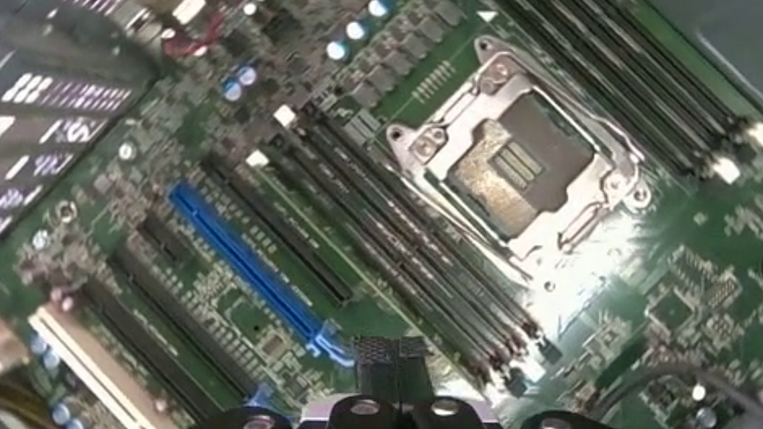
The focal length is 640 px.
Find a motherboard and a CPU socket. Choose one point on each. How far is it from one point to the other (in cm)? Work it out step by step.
Motherboard: pixel (427, 127), depth ≈ 28.2 cm
CPU socket: pixel (513, 156), depth ≈ 28.0 cm
Difference across the image ≈ 4.0 cm
Depth difference = 28.2 − 28.0 = 0.2 cm
Straight-line distance = √(difference across the image² + depth difference²) = √(4.0² + 0.2²) = 4.0 cm
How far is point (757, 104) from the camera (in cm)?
27.4
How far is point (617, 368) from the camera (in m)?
0.28
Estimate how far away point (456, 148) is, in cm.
27.6
